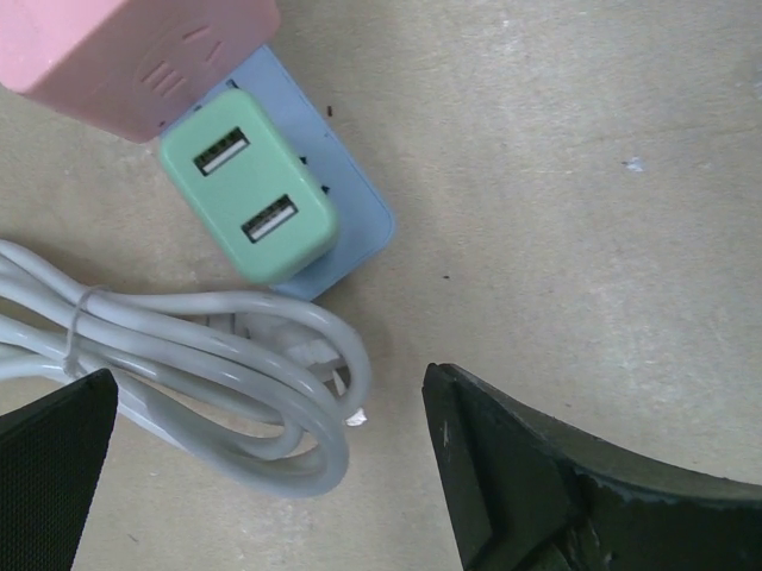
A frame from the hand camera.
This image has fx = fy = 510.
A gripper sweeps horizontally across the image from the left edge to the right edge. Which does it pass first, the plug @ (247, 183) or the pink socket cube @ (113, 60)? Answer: The pink socket cube
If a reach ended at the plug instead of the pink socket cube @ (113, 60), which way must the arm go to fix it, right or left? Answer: Left
